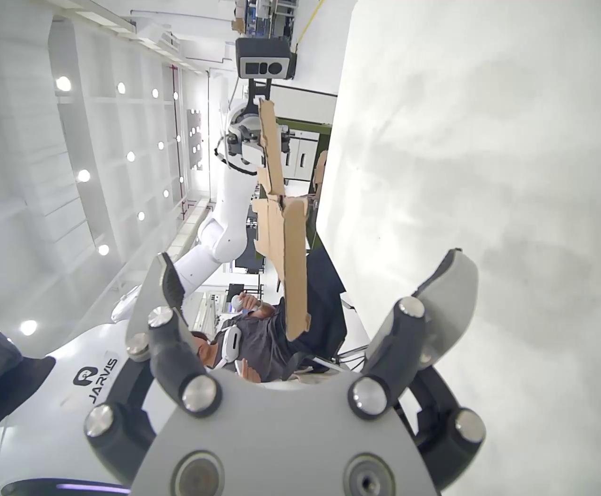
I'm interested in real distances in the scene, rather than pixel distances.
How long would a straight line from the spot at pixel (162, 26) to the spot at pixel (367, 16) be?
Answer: 21.7 feet
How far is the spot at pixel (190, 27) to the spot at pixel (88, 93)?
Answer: 8.7 feet
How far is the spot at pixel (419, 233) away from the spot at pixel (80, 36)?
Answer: 21.4 feet
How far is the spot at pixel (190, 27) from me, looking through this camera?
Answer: 14.7 feet
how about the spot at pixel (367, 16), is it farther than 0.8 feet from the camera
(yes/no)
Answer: yes
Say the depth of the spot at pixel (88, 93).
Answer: 12.5 feet
